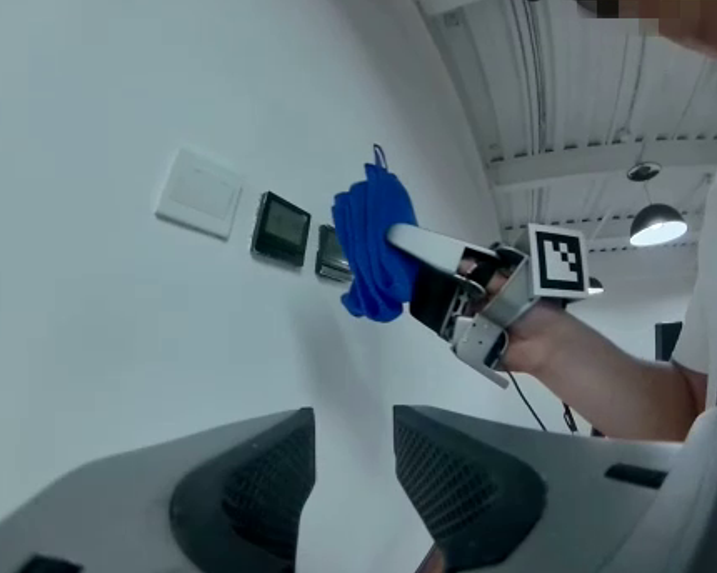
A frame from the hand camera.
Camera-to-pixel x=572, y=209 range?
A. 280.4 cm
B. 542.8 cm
A
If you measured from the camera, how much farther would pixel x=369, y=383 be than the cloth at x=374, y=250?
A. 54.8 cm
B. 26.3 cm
B
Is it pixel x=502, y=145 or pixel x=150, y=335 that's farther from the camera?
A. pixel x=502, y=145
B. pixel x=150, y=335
A
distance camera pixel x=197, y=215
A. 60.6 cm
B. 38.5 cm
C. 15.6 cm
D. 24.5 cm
D
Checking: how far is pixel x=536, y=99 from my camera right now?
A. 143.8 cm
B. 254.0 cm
A
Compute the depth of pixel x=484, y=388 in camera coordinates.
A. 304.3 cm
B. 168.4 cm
B
